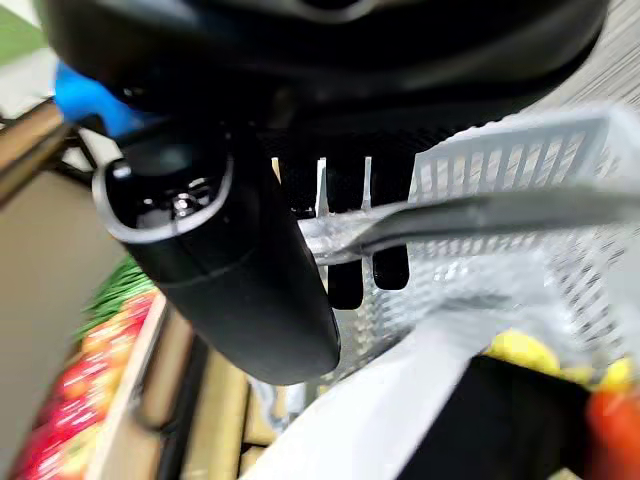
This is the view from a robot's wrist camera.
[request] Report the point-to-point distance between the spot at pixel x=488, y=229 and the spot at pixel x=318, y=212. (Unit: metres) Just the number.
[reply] 0.061
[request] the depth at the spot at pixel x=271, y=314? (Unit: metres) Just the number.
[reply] 0.067
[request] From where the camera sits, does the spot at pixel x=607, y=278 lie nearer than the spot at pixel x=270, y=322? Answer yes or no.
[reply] no
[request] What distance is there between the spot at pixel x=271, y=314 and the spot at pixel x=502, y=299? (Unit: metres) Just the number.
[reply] 0.357
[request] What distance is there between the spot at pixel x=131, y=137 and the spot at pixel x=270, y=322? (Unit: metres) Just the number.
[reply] 0.044
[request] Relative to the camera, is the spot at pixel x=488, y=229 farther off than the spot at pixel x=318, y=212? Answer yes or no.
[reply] no
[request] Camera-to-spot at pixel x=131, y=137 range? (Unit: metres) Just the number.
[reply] 0.050
